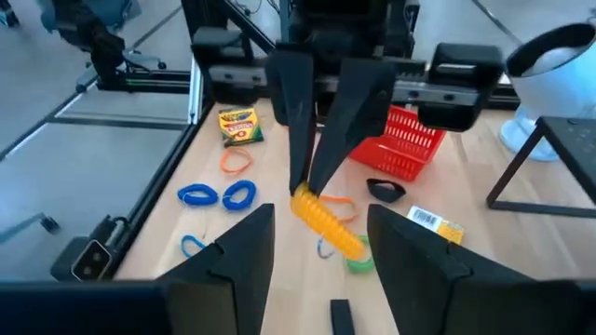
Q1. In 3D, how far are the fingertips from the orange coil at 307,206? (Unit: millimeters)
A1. 35 millimeters

